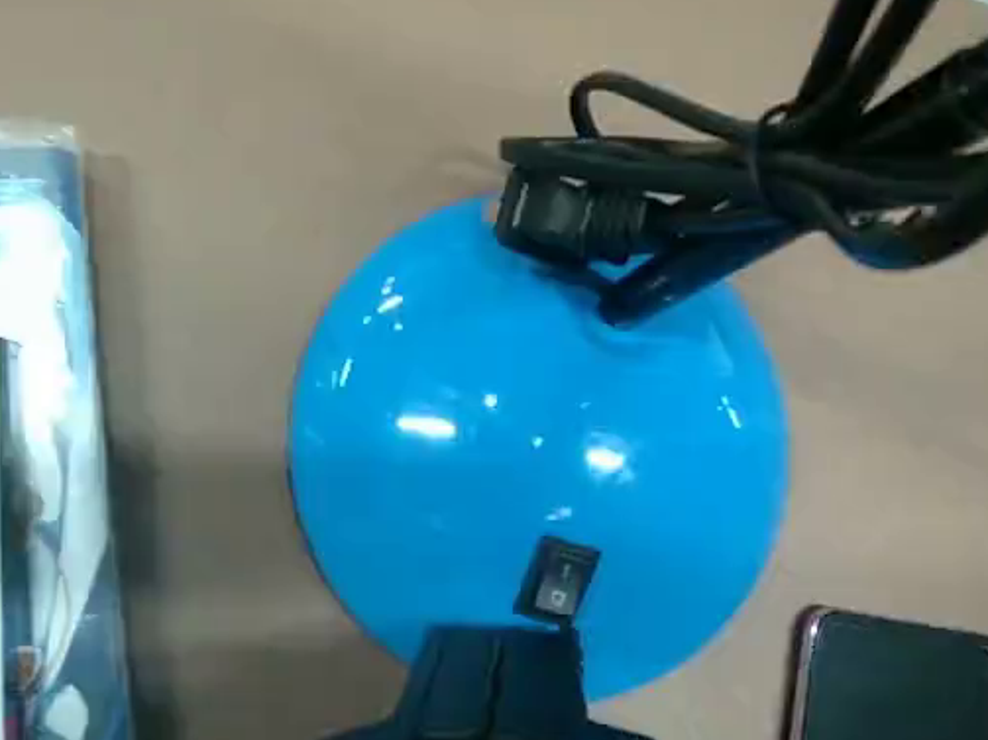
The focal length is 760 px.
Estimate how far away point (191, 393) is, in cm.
18.6
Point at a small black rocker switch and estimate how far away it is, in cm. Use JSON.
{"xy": [556, 583], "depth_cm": 17.2}
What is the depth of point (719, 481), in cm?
21.5
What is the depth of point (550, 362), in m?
0.20
